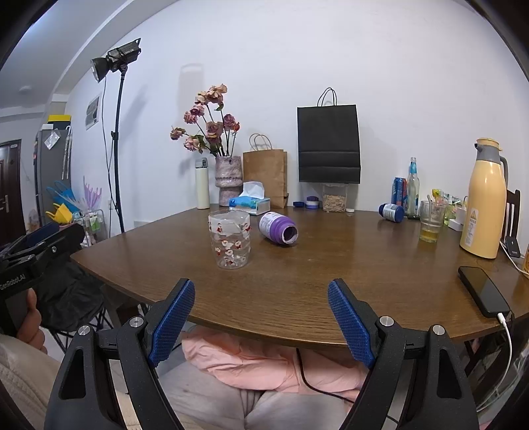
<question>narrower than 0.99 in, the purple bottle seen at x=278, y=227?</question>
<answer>no</answer>
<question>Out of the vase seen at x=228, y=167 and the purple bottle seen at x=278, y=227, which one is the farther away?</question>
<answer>the vase</answer>
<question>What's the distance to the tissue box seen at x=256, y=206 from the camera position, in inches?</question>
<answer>approx. 29.0 in</answer>
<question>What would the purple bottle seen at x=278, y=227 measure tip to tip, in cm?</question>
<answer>approx. 9.5 cm</answer>
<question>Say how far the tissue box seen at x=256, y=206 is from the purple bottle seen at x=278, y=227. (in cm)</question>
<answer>approx. 32.0 cm</answer>
